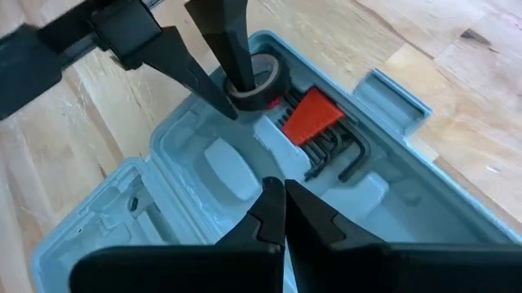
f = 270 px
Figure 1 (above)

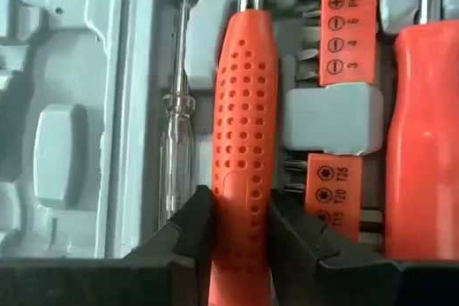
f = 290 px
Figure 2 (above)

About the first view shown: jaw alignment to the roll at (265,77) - left: 1 centimeter, up: 4 centimeters
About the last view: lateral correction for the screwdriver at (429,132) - right
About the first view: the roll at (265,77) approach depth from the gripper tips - 9 centimeters
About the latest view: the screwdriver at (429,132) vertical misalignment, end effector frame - up: 3 centimeters
